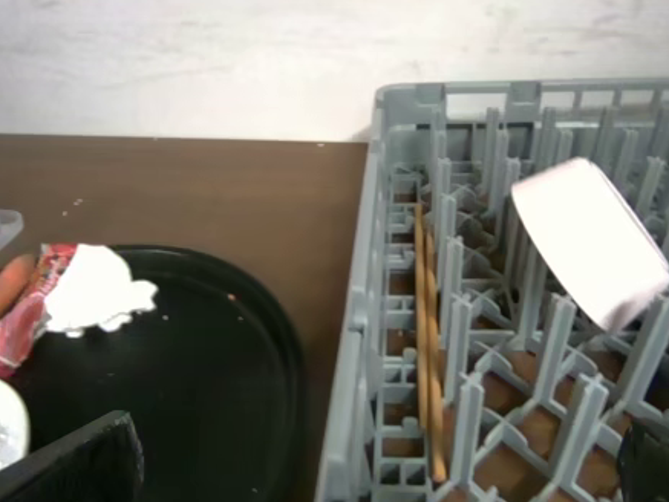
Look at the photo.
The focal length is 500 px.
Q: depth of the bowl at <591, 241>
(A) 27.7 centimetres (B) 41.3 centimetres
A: (A) 27.7 centimetres
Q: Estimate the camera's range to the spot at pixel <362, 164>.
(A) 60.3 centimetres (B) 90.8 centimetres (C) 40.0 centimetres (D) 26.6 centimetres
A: (A) 60.3 centimetres
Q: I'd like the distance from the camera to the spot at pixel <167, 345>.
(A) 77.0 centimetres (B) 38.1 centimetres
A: (B) 38.1 centimetres
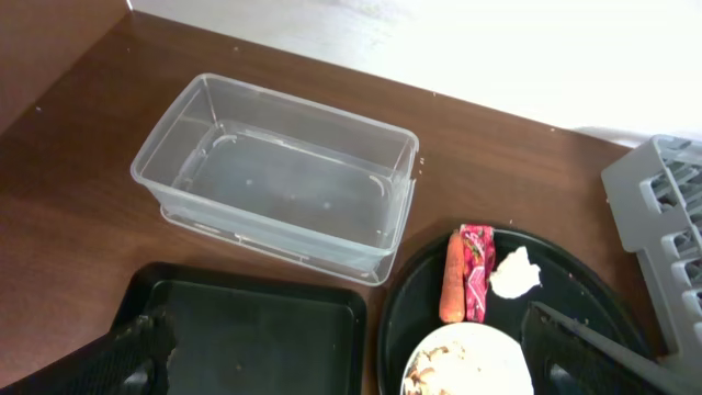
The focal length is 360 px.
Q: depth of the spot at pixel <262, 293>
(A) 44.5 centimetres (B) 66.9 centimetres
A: (A) 44.5 centimetres
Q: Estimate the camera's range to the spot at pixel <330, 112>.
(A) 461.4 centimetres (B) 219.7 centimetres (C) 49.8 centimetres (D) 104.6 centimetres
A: (C) 49.8 centimetres
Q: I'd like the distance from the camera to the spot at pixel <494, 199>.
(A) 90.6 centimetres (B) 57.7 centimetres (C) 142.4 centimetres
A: (B) 57.7 centimetres
